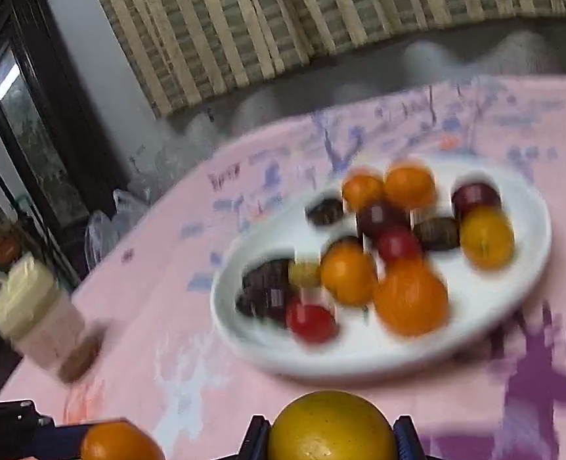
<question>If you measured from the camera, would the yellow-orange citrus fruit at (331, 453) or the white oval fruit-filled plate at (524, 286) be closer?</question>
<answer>the yellow-orange citrus fruit</answer>
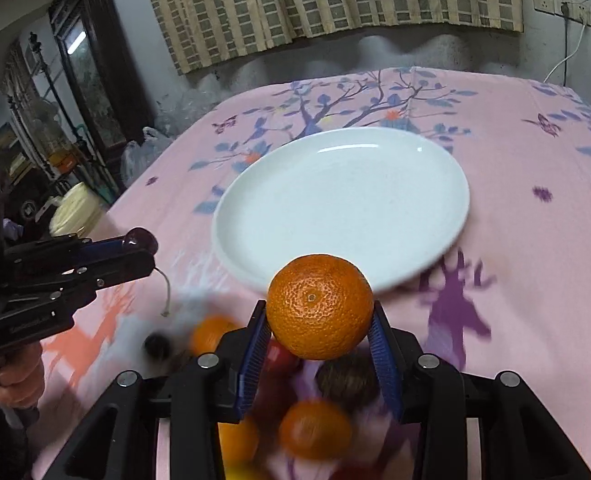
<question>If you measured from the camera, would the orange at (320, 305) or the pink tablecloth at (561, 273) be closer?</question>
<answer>the orange</answer>
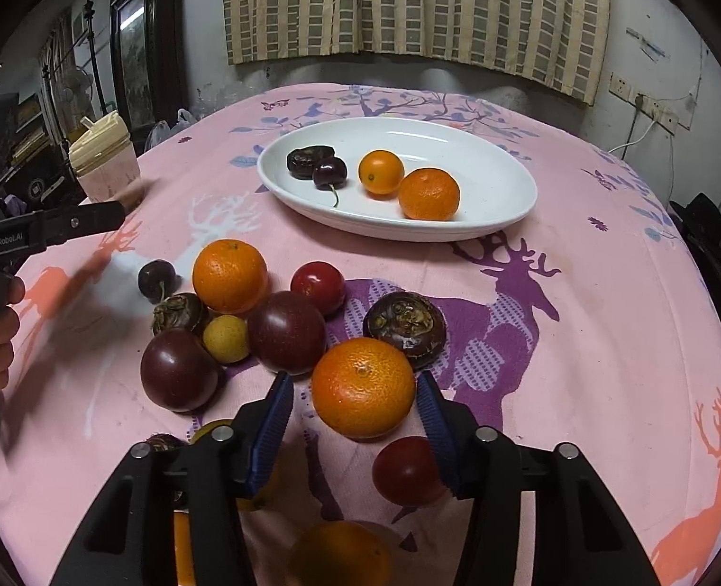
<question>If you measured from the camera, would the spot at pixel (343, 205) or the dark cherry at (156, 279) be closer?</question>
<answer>the dark cherry at (156, 279)</answer>
